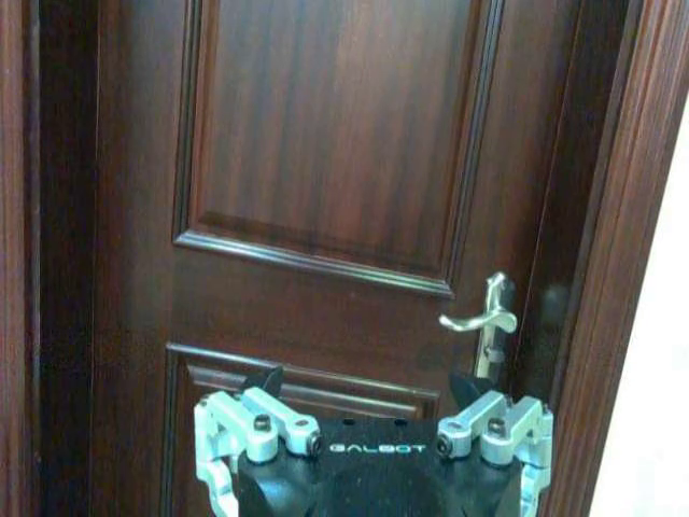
estimated depth of the spot at (37, 443) = 47.9 cm.
depth at the spot at (329, 194) = 55.2 cm.
the spot at (632, 388) z distance from camera = 49.0 cm.
measured distance the spot at (329, 194) to the spot at (58, 341) = 41.7 cm.
depth excess of the spot at (575, 67) over the spot at (628, 219) = 6.9 cm.
the spot at (58, 341) distance from viewpoint = 49.2 cm.
spatial distance the spot at (575, 67) to the spot at (490, 352) = 34.1 cm.
Euclidean distance the spot at (628, 219) to the spot at (632, 388) = 18.6 cm.
